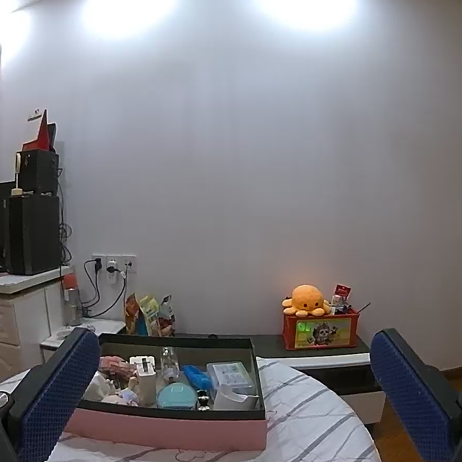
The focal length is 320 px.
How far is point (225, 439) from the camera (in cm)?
31.8
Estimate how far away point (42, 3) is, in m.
1.500
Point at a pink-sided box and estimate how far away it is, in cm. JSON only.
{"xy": [159, 427], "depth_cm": 31.7}
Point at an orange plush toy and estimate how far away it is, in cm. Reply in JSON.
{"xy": [307, 300], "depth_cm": 134.9}
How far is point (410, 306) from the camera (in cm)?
153.9
